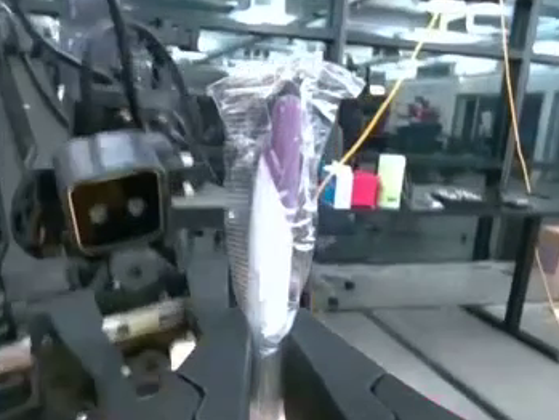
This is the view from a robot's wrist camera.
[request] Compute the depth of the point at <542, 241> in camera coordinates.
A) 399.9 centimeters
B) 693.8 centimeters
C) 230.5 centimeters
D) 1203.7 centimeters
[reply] A
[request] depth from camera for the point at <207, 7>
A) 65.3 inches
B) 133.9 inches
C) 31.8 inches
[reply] B
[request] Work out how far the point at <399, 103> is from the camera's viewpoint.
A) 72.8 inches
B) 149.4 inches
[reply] B
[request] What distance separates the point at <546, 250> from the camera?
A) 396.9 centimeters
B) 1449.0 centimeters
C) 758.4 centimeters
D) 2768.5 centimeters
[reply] A
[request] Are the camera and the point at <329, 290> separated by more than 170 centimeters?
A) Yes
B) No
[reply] A
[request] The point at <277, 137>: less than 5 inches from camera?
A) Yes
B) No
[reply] A
